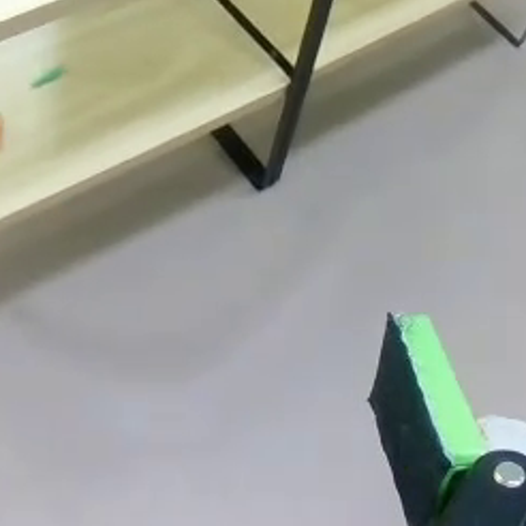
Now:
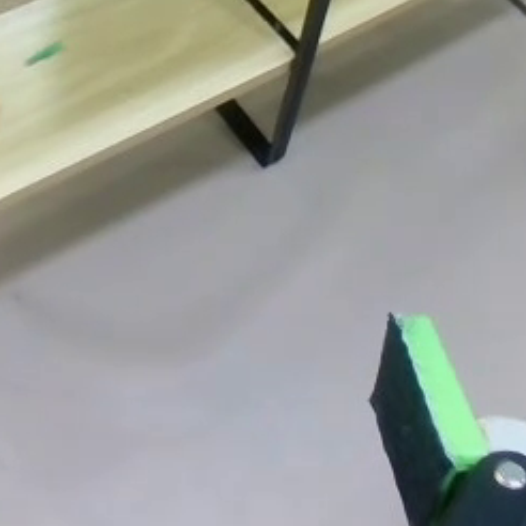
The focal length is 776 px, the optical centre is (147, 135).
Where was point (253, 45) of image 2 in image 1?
[250, 71]
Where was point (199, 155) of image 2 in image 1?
[197, 179]
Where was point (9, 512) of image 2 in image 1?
[11, 522]
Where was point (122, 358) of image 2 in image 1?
[122, 373]
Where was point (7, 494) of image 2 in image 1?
[8, 506]
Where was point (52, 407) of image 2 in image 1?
[53, 420]
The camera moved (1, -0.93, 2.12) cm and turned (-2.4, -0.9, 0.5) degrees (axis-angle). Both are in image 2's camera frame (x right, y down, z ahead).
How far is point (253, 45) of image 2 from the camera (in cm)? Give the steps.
In image 1: (250, 71)
Lens distortion: small
With the camera's turn undone = (250, 71) rotated by (2.4, 0.9, -0.5) degrees = (262, 37)
Shift in x = 262 - 253 = 9 px, too small to triangulate
Estimated depth ~ 60.2 cm
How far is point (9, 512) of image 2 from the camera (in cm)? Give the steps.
In image 1: (11, 522)
Lens distortion: too large to triangulate
Estimated depth ~ 54.6 cm
